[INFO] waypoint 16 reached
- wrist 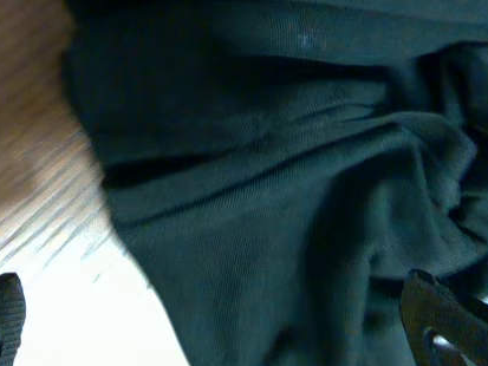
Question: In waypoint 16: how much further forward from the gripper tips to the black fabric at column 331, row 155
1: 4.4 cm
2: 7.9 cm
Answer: 2

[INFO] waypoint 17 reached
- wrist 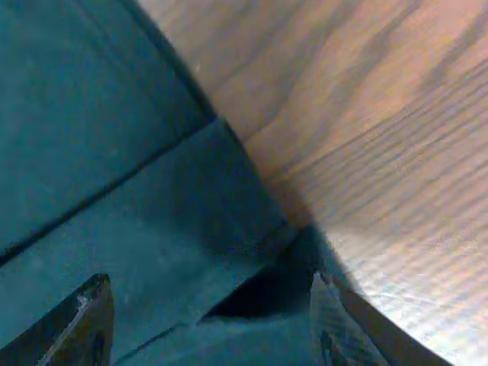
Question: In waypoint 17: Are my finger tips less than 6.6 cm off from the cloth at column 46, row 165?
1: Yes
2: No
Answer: 2

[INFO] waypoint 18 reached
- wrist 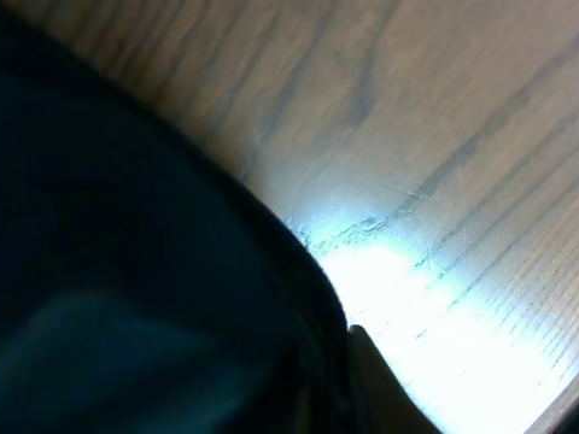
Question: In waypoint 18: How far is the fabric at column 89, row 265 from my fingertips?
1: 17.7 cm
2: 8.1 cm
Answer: 2

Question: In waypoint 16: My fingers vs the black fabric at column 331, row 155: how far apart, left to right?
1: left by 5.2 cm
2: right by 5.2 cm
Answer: 2

